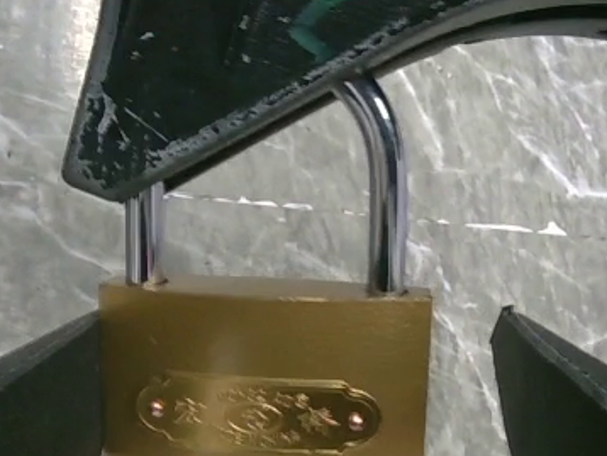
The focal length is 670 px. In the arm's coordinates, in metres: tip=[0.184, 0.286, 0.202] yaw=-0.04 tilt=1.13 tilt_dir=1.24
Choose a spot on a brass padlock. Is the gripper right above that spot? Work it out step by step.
Brass padlock: pixel (268, 400)
Spot straight below the gripper: (303, 328)
Gap right in the image ≈ -0.014 m
Gap up in the image ≈ -0.016 m
Image right, in the arm's axes = (cos(yaw), sin(yaw)) = (cos(-0.04), sin(-0.04)) = (0.999, -0.040)
Image up, in the arm's axes = (-sin(yaw), cos(yaw)) = (0.040, 0.999)
Move = gap right × image right + gap up × image up = -0.014 × (0.999, -0.040) + (-0.016) × (0.040, 0.999) = (-0.015, -0.015) m
New position = tip + move = (0.184, 0.286) + (-0.015, -0.015) = (0.169, 0.271) m
Length of the move = √((-0.015)² + (-0.015)²) = 0.021 m
Lined up (within 0.02 m)? 0.021 ≥ 0.02, so no
